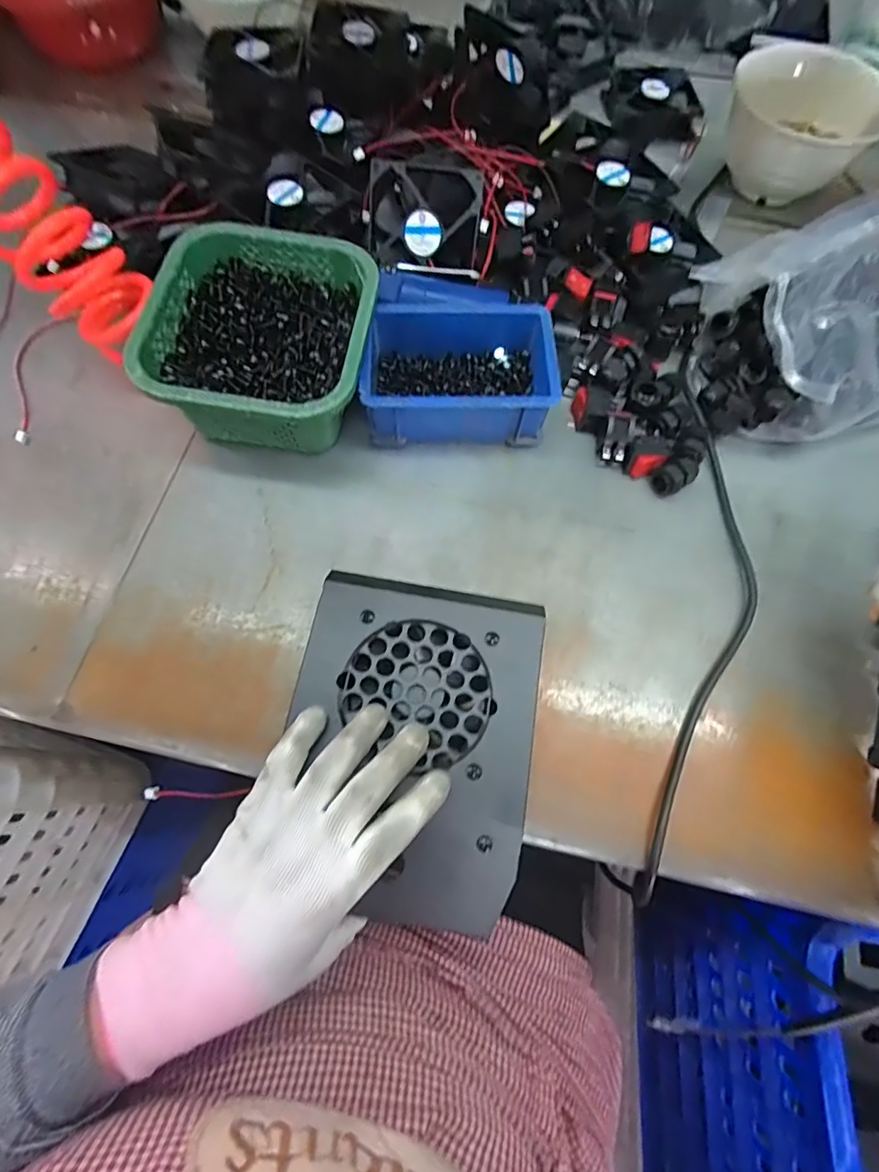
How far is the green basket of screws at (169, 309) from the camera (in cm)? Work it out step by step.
Edges: (127, 339), (356, 388)
True size ≈ 18.0 cm
Size in the image = √((356 - 127)² + (388 - 339)²) = 234 px
Focal length ≈ 510 px
Distance = focal length · true size / size in the image = 510 · 18.0 / 234 = 39.2 cm
